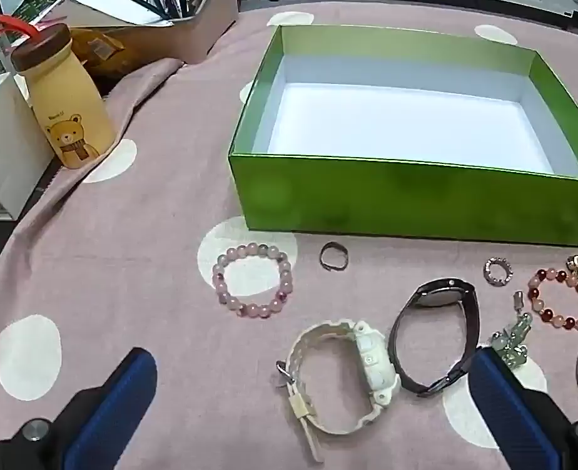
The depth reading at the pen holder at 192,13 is 43 centimeters.
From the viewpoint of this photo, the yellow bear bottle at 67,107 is 30 centimeters away.
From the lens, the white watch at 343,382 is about 21 centimeters away.
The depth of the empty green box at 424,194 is 23 centimeters.
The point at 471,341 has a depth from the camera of 21 centimeters.
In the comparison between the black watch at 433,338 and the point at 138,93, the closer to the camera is the black watch at 433,338.
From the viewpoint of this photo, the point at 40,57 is 25 centimeters away.
